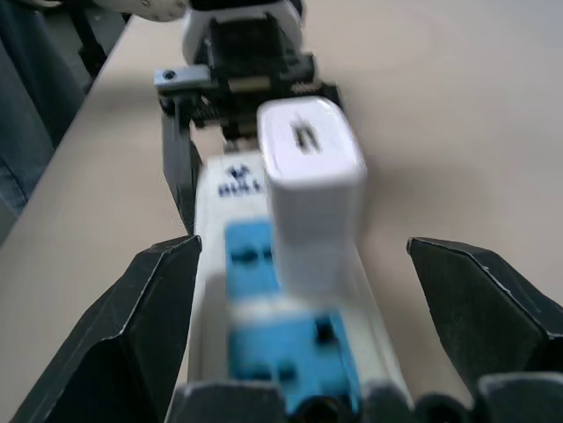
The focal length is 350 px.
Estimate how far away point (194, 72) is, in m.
0.160
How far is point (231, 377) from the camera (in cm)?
9.0
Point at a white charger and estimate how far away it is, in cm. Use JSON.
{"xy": [313, 159], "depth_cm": 8.6}
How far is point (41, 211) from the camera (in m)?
0.190
